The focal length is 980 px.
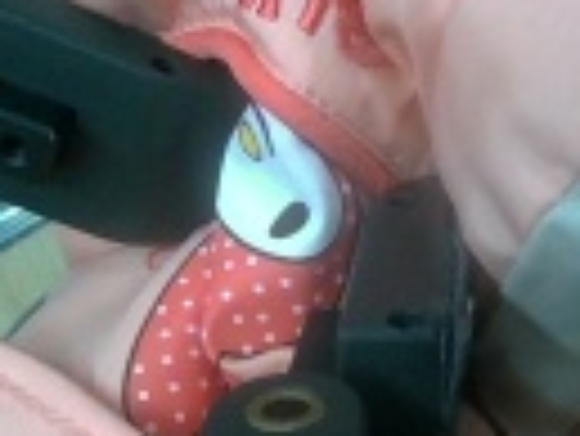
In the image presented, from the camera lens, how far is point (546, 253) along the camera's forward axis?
0.08 meters

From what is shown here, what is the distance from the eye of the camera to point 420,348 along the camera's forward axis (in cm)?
6.9

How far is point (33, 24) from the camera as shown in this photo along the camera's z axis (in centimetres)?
10.8

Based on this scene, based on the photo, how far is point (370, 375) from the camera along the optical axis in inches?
2.75

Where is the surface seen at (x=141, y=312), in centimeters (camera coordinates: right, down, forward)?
(-1.5, 1.0, 10.5)

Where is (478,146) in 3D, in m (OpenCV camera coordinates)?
(0.017, -0.006, 0.085)

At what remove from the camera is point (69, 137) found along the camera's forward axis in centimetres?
10.5

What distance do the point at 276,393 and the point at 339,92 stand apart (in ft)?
0.13

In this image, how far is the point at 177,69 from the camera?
3.77 inches

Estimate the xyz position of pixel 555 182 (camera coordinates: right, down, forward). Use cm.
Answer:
(2.2, -0.3, 7.8)

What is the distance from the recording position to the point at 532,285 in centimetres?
8.3

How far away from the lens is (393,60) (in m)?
0.10

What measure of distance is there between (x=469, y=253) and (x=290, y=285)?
1.7 centimetres

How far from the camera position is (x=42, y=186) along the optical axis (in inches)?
4.61

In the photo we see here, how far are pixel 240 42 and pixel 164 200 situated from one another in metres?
0.02
